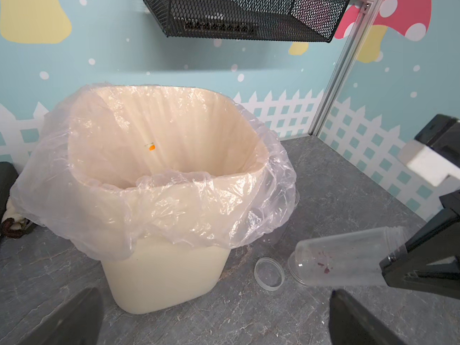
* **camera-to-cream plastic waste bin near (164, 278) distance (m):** 0.289
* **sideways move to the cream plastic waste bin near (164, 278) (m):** left: 0.060
